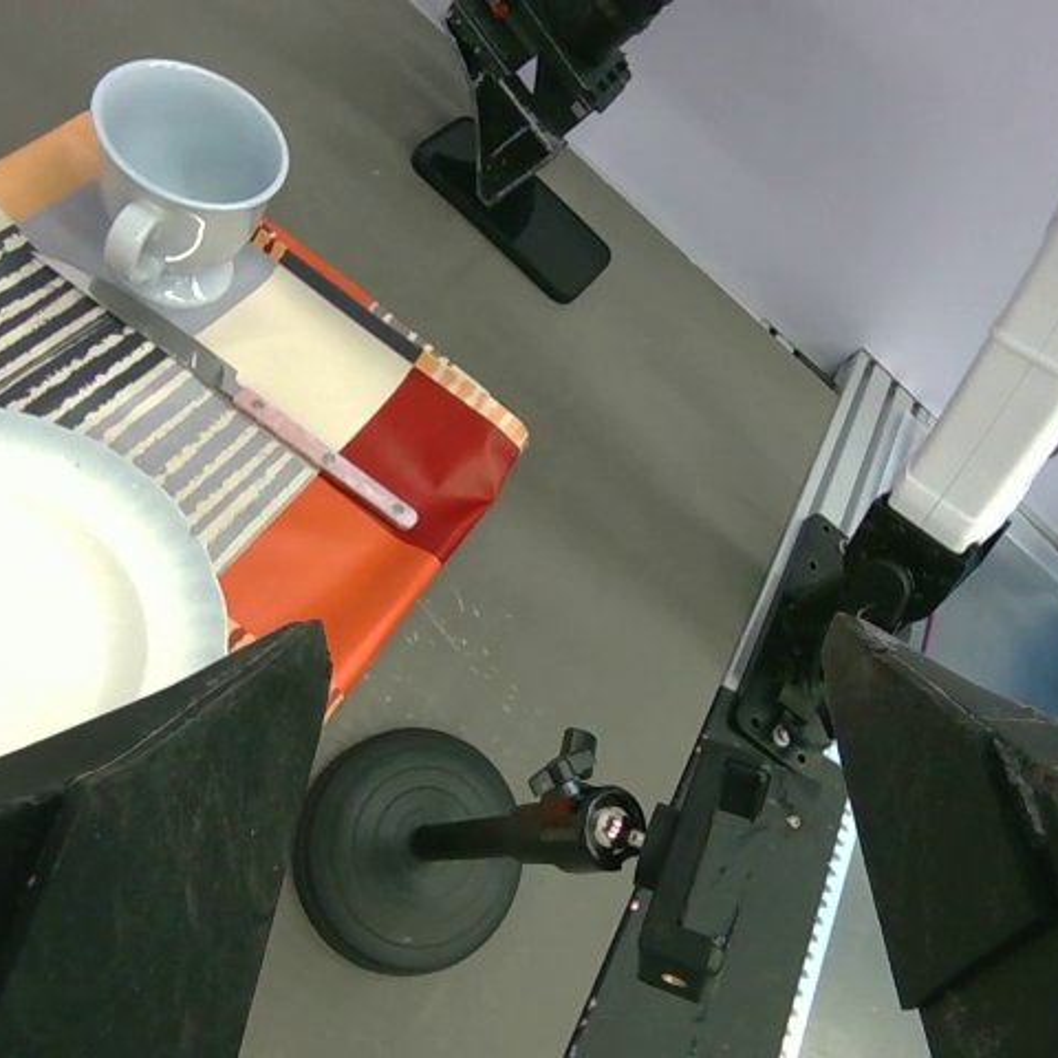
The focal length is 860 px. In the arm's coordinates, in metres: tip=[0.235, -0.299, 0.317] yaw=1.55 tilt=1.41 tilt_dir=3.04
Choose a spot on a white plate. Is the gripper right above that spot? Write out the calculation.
White plate: pixel (34, 589)
Spot straight below the gripper: (261, 865)
Offset right in the picture ≈ -0.116 m
Offset up in the picture ≈ 0.099 m
Picture right, in the arm's axes = (cos(yaw), sin(yaw)) = (cos(1.55), sin(1.55)) = (0.021, 1.000)
Picture up, in the arm's axes = (-sin(yaw), cos(yaw)) = (-1.000, 0.021)
Move = offset right × picture right + offset up × picture up = -0.116 × (0.021, 1.000) + 0.099 × (-1.000, 0.021) = (-0.101, -0.114) m
Goal = tip + move = (0.235, -0.299) + (-0.101, -0.114) = (0.134, -0.413) m
Distance to move = √((-0.101)² + (-0.114)²) = 0.152 m
Lined up (within 0.02 m)? 0.152 ≥ 0.02, so no
